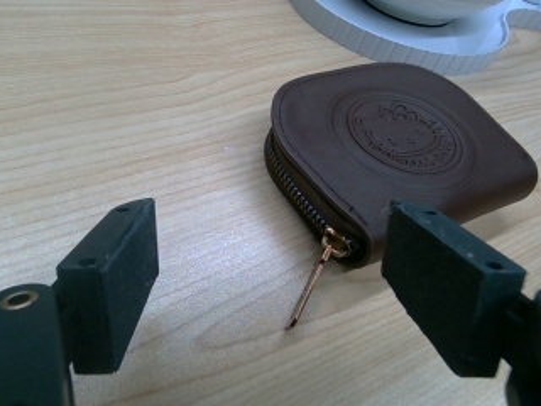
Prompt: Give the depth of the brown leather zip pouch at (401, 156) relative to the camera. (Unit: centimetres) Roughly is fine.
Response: Roughly 15 centimetres.

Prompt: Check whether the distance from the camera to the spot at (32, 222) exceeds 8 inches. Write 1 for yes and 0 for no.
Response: 0

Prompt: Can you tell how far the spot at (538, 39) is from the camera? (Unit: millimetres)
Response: 333 millimetres, roughly.

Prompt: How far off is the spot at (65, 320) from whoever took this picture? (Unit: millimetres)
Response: Looks like 61 millimetres.

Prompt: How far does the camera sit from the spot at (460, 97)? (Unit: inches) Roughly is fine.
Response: Around 7 inches.

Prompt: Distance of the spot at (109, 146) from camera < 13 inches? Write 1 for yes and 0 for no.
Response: 1

